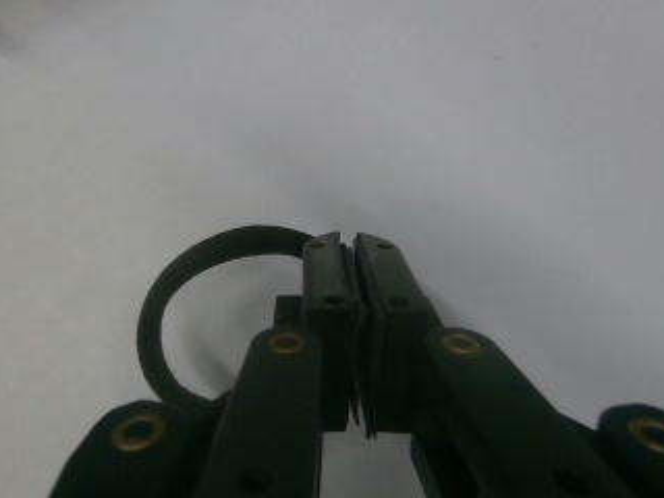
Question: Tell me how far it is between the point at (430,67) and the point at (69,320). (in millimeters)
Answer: It's about 145 mm.

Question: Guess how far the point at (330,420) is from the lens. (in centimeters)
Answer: About 8.1 cm from the camera.

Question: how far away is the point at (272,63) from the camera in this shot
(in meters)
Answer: It's 0.164 m away.

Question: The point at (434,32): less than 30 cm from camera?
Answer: Yes

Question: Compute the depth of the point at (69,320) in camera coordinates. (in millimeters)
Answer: It's 118 mm away.

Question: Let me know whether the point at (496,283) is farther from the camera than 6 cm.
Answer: Yes

